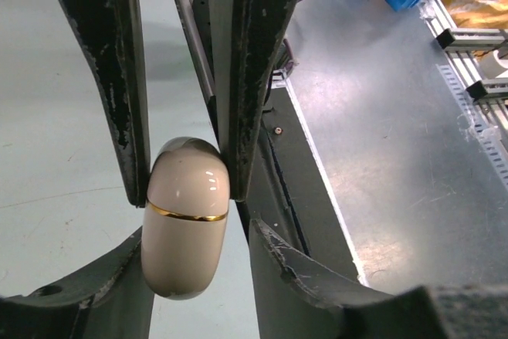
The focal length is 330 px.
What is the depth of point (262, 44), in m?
0.07
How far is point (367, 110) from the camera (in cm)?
51.1
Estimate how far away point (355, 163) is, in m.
0.46
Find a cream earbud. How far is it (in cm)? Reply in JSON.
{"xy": [184, 223], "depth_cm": 8.0}
